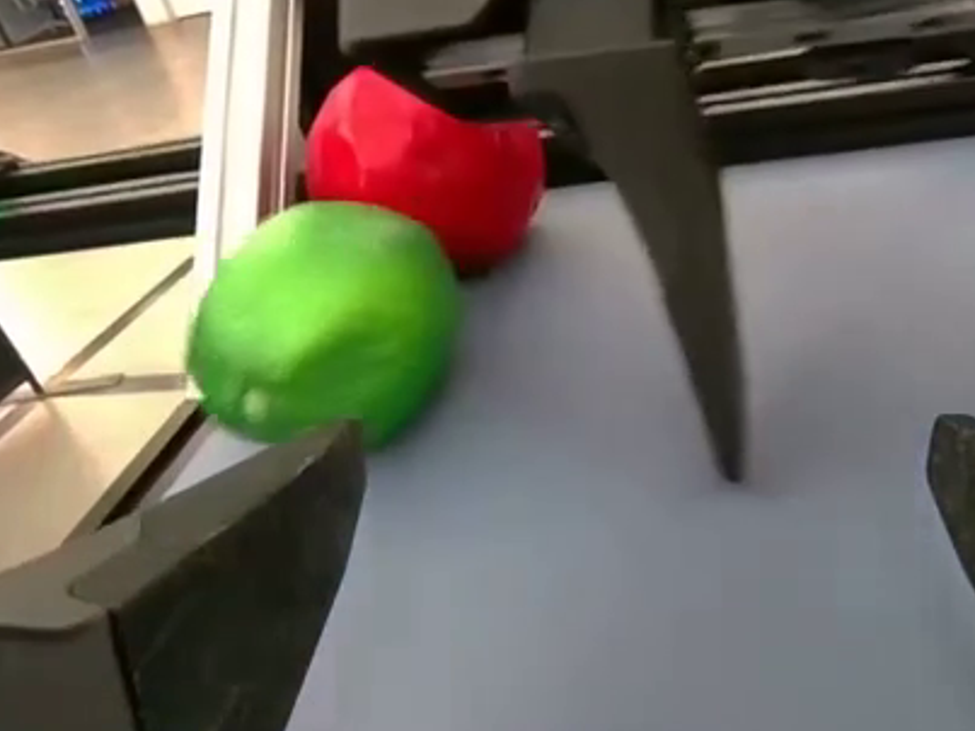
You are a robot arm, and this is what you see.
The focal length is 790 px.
- how far left or right do the fingers have to go to be in line with the red fruit at column 446, row 170
Answer in m. Digits only. Use signs: + is right.
= -0.043
- From the camera, how far is the red fruit at column 446, row 170 (m)? Digits only.
= 0.209
- In the robot's wrist image, does the tool tip move up or down to aim at the red fruit at column 446, row 170?
= up
